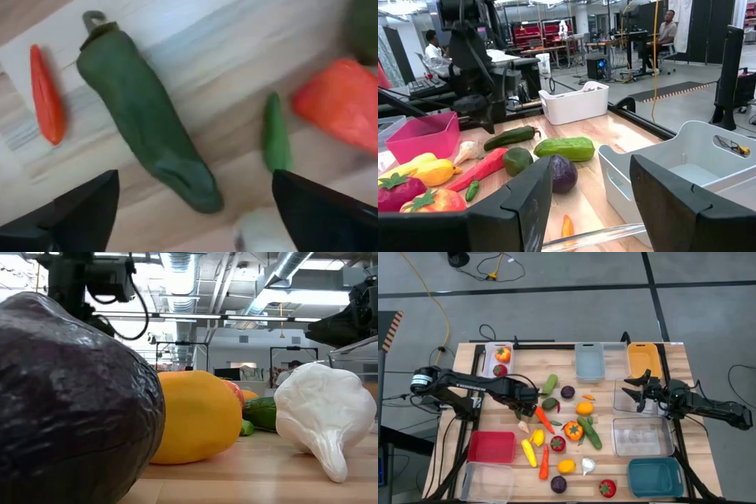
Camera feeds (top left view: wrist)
real length of the dark green pepper @ [144, 125]?
143 millimetres
I need the width of the dark green pepper @ [144, 125].
33 millimetres
Let me know the depth of the orange-red long pepper @ [358, 114].
123 millimetres
